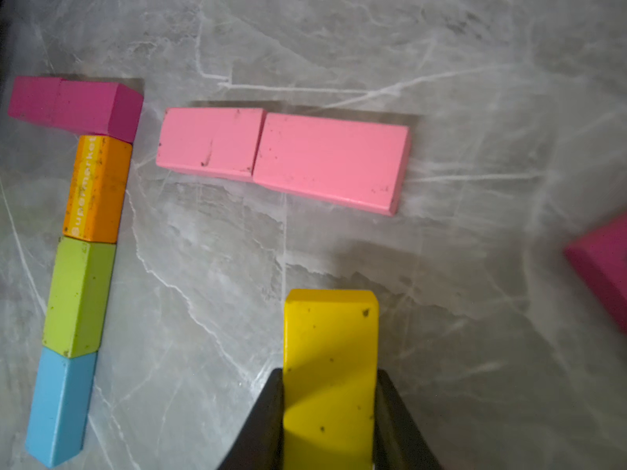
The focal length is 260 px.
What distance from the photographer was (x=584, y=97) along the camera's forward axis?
0.269 ft

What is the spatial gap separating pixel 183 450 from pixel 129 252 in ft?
0.344

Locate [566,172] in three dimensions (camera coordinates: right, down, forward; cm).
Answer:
(8.5, -1.9, 8.3)

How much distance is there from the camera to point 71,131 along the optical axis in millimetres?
179

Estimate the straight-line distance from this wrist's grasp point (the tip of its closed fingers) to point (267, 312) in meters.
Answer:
0.044

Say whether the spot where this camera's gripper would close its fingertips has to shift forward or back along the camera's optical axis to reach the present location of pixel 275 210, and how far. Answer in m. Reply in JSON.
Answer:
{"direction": "forward", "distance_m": 0.032}

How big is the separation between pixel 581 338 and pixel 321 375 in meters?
0.083

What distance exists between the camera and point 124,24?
0.185 metres

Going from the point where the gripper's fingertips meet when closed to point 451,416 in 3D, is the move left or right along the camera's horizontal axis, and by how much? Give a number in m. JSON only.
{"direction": "right", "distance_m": 0.042}

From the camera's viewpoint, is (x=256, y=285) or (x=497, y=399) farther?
(x=256, y=285)

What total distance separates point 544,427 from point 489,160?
0.277ft

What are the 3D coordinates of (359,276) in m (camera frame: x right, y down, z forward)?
(0.019, 0.016, 0.108)

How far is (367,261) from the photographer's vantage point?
10.7 centimetres

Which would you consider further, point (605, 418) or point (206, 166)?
point (206, 166)

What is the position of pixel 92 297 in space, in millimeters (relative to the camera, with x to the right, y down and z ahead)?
(-126, 33, 161)

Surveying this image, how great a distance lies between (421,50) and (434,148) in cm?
3.9

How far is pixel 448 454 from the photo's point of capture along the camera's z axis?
0.297 feet

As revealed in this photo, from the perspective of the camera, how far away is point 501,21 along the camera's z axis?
0.094m

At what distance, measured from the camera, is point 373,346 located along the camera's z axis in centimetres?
8.2

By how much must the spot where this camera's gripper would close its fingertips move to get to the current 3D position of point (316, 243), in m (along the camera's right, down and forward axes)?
(-0.005, -0.047, 0.022)

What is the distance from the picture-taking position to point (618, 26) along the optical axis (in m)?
0.080

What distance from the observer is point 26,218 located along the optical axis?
0.214 meters

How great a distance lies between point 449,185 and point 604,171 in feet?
0.150

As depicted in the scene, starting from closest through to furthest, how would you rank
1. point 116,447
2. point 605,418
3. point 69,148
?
point 605,418 < point 116,447 < point 69,148

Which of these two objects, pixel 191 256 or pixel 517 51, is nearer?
pixel 517 51

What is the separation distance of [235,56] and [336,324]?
14.0cm

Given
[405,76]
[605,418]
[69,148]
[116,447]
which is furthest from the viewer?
[69,148]
